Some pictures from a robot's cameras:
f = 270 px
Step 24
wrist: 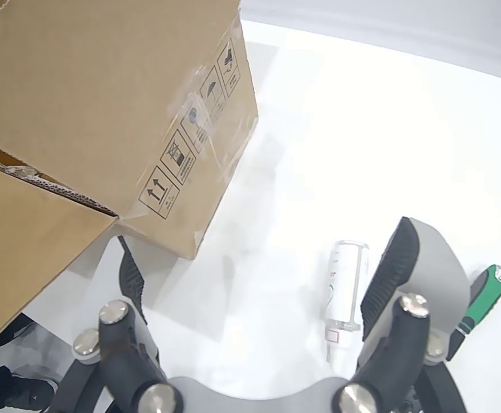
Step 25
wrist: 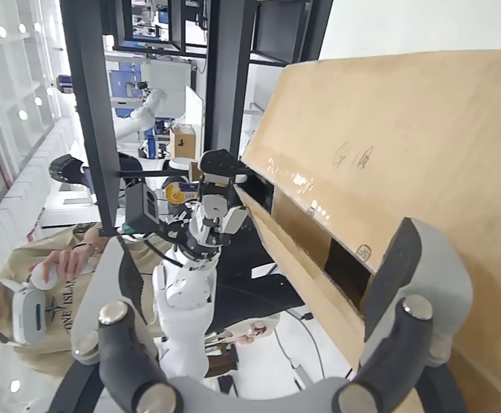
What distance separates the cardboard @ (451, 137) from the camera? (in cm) 11.7 centimeters
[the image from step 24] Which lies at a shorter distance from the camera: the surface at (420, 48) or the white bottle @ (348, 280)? the white bottle @ (348, 280)
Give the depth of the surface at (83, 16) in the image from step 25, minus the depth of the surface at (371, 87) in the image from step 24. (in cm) 13.9 centimeters
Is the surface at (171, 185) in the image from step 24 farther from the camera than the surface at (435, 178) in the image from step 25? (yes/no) yes
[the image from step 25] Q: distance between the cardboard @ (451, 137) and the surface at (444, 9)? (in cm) 26.8 centimeters
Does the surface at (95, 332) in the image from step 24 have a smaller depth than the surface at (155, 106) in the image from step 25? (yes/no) yes
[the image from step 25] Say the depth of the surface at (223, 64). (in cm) 78.1 centimeters
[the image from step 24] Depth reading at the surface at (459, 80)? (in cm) 38.0 centimeters
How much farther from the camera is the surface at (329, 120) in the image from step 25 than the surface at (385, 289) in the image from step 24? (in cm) 12.7 centimeters
